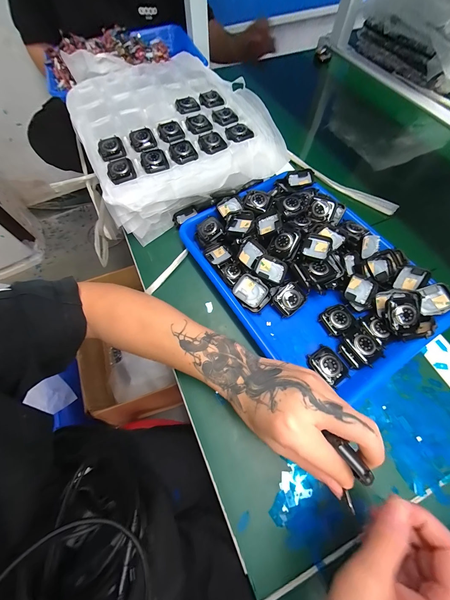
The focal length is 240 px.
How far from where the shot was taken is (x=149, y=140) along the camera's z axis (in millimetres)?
374

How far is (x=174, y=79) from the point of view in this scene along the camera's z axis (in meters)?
0.455

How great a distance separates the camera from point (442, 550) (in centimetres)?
17.0

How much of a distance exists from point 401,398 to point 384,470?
0.267 feet

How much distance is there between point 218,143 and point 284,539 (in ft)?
1.650

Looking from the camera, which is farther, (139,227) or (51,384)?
(51,384)

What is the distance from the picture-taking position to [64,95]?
486 millimetres

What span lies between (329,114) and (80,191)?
1.289 metres

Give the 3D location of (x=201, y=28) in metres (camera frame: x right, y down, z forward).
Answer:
(-0.050, -0.595, 0.508)

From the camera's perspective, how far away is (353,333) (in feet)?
0.995

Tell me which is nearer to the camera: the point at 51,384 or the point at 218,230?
the point at 218,230

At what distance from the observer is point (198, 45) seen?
54.8 cm

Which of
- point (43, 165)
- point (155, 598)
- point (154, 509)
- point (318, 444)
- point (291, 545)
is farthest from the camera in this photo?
point (43, 165)

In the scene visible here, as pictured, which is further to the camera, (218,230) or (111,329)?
(218,230)

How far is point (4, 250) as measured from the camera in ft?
3.543

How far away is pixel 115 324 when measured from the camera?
0.281m

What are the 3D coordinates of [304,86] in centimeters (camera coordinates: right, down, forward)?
(26.9, -72.7, 79.3)

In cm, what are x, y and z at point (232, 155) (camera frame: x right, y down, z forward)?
(1.2, -22.0, 35.6)

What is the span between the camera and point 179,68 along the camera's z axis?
1.498 feet

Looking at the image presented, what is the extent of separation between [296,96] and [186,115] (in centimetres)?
65.8

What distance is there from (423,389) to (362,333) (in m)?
0.098

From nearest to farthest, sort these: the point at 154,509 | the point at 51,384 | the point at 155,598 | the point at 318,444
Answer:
the point at 318,444 → the point at 155,598 → the point at 154,509 → the point at 51,384

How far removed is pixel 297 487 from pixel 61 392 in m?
0.718
